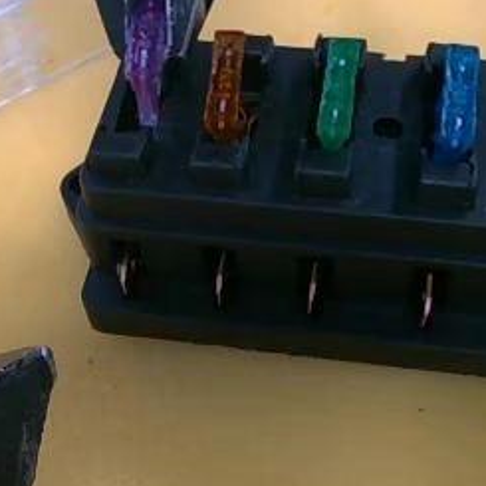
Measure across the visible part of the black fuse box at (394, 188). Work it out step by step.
Real span ≈ 4.8 cm
Edges: (384, 364), (403, 60)
Apparent span = √((403 - 384)² + (364 - 60)²) = 305 px
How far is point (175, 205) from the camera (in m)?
0.11
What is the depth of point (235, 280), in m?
0.12
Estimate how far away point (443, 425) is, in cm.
12.1
